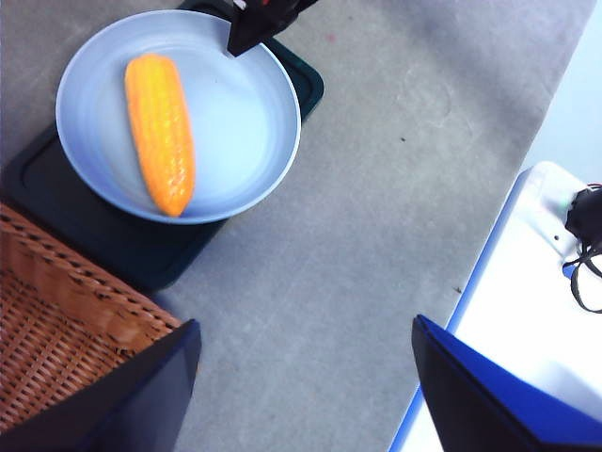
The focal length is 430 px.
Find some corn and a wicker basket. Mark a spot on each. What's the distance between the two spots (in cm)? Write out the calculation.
Corn: pixel (161, 133), depth ≈ 35.2 cm
Wicker basket: pixel (56, 330), depth ≈ 32.1 cm
Gap across the image ≈ 16.9 cm
Depth gap = 35.2 - 32.1 = 3.1 cm
Straight-line distance = √(gap across the image² + depth gap²) = √(16.9² + 3.1²) = 17.2 cm
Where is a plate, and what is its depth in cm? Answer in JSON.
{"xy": [245, 122], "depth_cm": 41.0}
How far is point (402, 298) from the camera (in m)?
0.404
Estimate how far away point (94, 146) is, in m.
0.363
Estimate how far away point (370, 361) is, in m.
0.382
